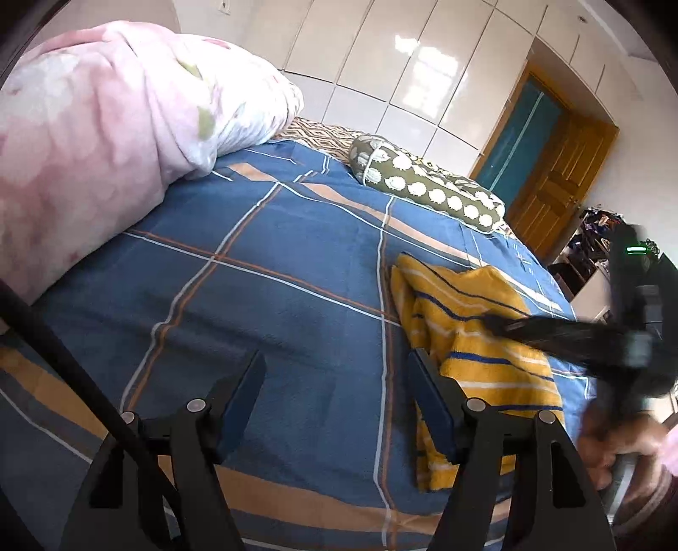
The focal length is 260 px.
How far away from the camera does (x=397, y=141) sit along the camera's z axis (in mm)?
1803

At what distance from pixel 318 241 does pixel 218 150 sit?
0.727 feet

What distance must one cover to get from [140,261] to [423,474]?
30.2 cm

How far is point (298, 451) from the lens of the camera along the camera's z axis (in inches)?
5.56

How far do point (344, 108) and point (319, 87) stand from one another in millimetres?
263

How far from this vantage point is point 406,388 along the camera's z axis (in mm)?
210

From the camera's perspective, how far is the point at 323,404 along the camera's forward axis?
0.174m

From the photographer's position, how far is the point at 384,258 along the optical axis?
353mm

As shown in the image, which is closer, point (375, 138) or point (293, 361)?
point (293, 361)

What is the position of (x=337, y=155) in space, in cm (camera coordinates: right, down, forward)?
(0.1, -34.7, 64.2)

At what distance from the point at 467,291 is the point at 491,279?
102 millimetres

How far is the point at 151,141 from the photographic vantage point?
16.6 cm

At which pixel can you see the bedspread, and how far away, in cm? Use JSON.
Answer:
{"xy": [263, 297], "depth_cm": 22.6}

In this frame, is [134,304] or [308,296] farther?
[308,296]

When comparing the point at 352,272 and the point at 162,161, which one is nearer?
the point at 162,161

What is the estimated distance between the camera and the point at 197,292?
0.656 feet

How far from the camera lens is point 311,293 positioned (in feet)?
0.832

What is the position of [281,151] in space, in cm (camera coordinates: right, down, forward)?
(-11.9, -28.2, 49.4)
